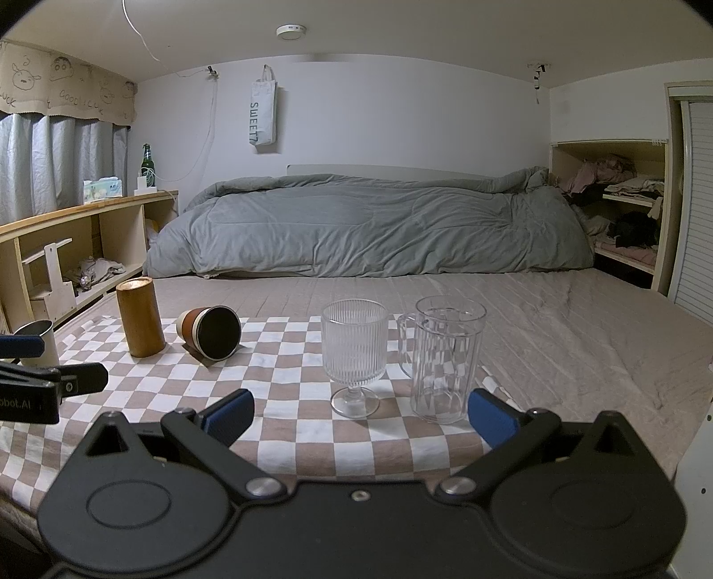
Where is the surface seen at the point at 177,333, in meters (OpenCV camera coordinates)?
(-0.342, 0.045, 0.541)

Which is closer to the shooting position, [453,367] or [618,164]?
[453,367]

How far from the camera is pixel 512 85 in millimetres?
1311

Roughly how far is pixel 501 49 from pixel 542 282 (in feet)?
3.390

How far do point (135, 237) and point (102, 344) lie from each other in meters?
0.844

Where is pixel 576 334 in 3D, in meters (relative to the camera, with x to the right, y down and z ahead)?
(0.530, 0.062, 0.705)

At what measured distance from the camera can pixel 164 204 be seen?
1.363 metres

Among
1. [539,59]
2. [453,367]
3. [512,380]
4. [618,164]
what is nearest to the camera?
[453,367]

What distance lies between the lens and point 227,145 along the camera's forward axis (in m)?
1.329

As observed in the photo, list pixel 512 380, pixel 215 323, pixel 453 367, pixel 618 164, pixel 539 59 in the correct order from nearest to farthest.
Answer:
1. pixel 453 367
2. pixel 215 323
3. pixel 512 380
4. pixel 539 59
5. pixel 618 164

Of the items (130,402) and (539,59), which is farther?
(539,59)

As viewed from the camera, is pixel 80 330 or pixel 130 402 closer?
pixel 130 402

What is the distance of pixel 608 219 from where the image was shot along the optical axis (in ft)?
4.307

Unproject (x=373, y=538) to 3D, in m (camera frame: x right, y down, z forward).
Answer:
(0.002, 0.036, 0.044)

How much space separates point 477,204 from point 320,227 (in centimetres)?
69.7

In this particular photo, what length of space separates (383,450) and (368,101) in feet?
4.890

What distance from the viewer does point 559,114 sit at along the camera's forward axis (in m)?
1.312

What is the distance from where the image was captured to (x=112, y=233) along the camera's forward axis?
107.7 centimetres

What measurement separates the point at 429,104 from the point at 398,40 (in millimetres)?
363

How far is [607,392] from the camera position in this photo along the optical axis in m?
0.475

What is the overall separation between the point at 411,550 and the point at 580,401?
57.7 cm

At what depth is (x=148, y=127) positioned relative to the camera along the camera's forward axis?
1.227 metres

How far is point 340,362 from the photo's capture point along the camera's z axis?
1.133ft
